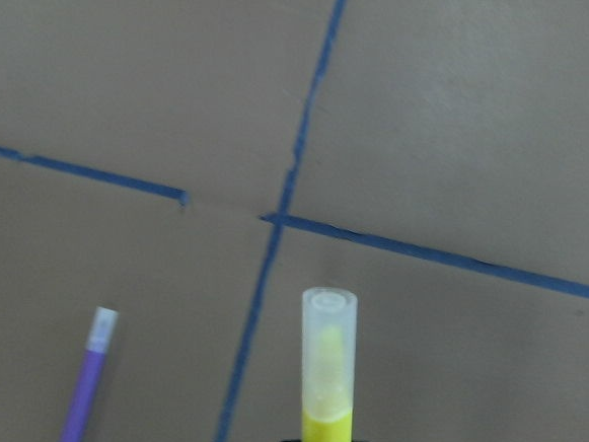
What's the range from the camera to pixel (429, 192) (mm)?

Approximately 391 millimetres.

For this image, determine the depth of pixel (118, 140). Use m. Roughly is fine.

About 0.44 metres.

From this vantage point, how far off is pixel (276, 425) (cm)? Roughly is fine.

The depth is 36 centimetres.

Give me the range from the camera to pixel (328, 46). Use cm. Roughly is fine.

Estimated at 43 centimetres.

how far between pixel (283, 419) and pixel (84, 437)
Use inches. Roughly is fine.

About 7 inches.

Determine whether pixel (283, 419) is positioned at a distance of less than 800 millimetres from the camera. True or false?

true

